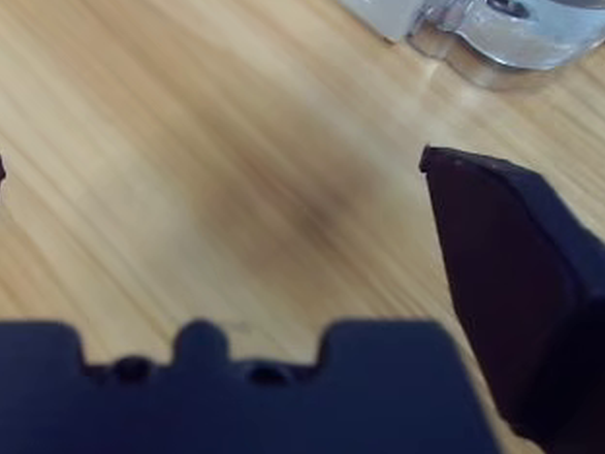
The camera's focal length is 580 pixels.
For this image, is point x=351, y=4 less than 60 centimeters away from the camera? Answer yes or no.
Yes
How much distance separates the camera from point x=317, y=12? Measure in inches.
12 inches
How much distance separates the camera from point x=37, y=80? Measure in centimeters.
28 centimeters
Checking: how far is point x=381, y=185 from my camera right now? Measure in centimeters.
28 centimeters
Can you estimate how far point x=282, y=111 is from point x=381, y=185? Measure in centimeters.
6 centimeters
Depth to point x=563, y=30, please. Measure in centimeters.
24 centimeters
